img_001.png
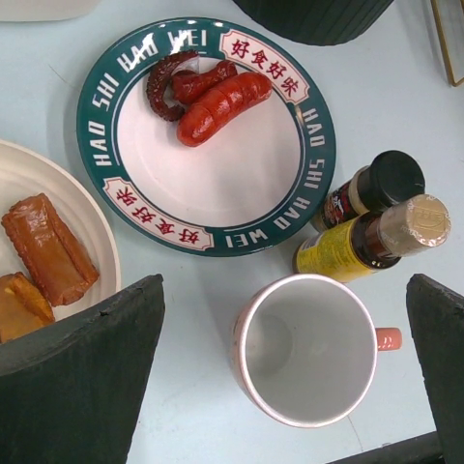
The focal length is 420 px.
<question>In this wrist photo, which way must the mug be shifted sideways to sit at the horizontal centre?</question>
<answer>left</answer>
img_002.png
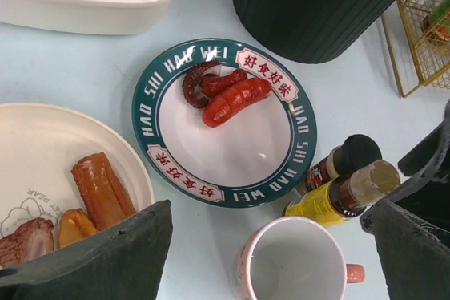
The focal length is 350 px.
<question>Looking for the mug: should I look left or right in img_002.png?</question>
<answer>right</answer>
